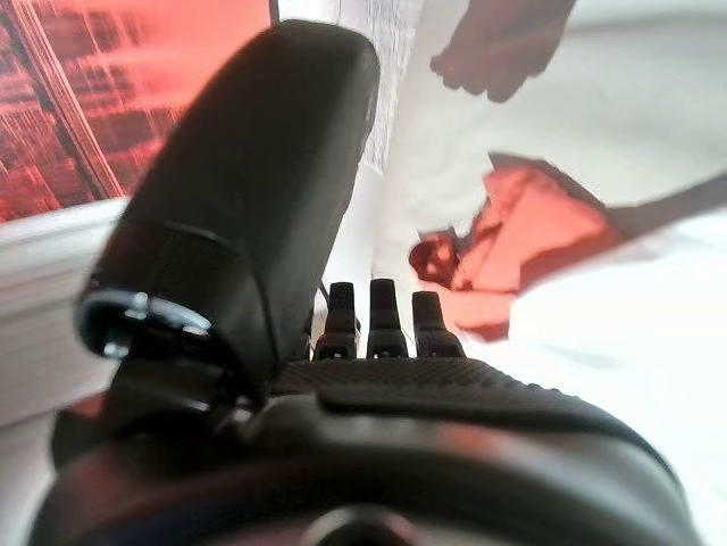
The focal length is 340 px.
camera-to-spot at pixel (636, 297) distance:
23.4 centimetres
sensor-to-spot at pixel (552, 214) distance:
29.1 centimetres
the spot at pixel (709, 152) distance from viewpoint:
23.7 centimetres
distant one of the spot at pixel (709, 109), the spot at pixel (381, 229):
The spot at pixel (381, 229)
